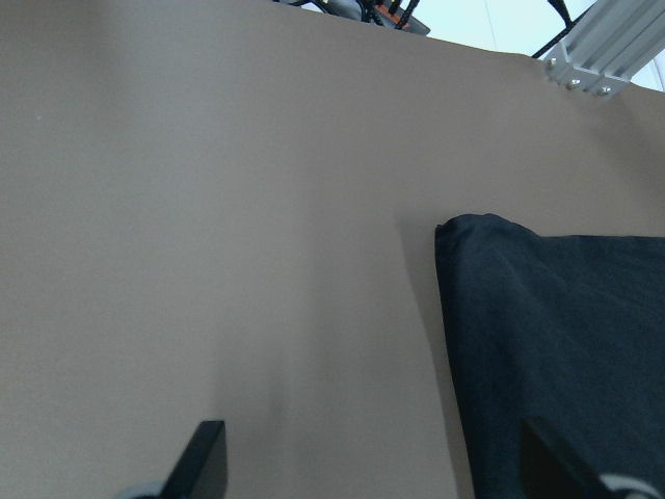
[request] Which one is closer to the lens, point (331, 419) or point (128, 469), in this image?
[A] point (331, 419)
[B] point (128, 469)
[reply] [B]
[request] Tell me which of point (563, 78) and point (622, 479) sits nearer to the lens.
[A] point (622, 479)
[B] point (563, 78)
[reply] [A]
[request] How far back from the lens is point (576, 371)?
[A] 27.0 centimetres
[B] 40.3 centimetres
[reply] [A]
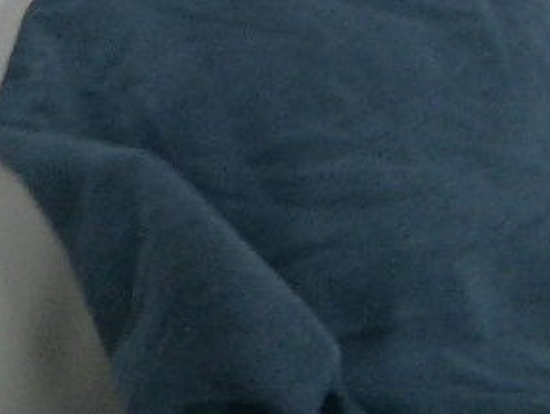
[request] Which one is closer to the lens, point (98, 102) or point (196, 215), in this image?
[A] point (98, 102)
[B] point (196, 215)
[reply] [B]
[request] Tell me which of point (163, 64) and point (177, 367) sits nearer to the lens.
[A] point (177, 367)
[B] point (163, 64)
[reply] [A]
[request] How far back from the lens is point (112, 175)?
[A] 4.0 centimetres
[B] 41.0 centimetres
[C] 8.6 centimetres
[D] 18.8 centimetres
[reply] [D]
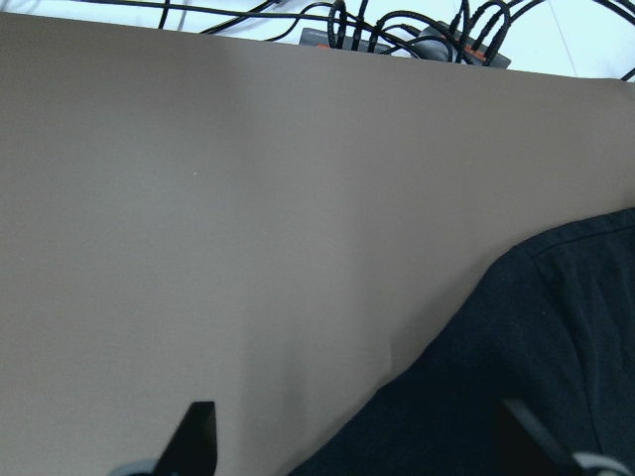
[request] Which one is closer to the lens, point (213, 247) or point (242, 421), in this image?
[A] point (213, 247)
[B] point (242, 421)
[reply] [B]
[request] Tell me which of point (491, 89) and point (306, 269) sits nearer to the lens.
[A] point (491, 89)
[B] point (306, 269)
[reply] [B]
[request] How far back from the lens is point (322, 173)?
[A] 28.4 centimetres
[B] 19.7 centimetres
[reply] [A]
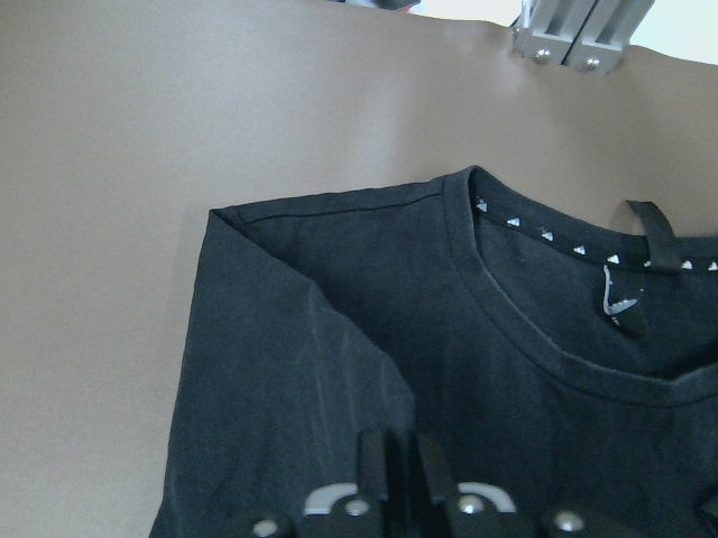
[request] Which one is closer to the lens, point (183, 203) or point (43, 405), in this image?
[A] point (183, 203)
[B] point (43, 405)
[reply] [B]
[request] Tell me which of point (481, 160) and point (209, 307) sits nearer to the lens.
[A] point (209, 307)
[B] point (481, 160)
[reply] [A]
[request] How far back from the lens is point (384, 138)?
[A] 10.8 centimetres
[B] 18.2 centimetres
[C] 30.7 centimetres
[D] 51.7 centimetres
[reply] [C]
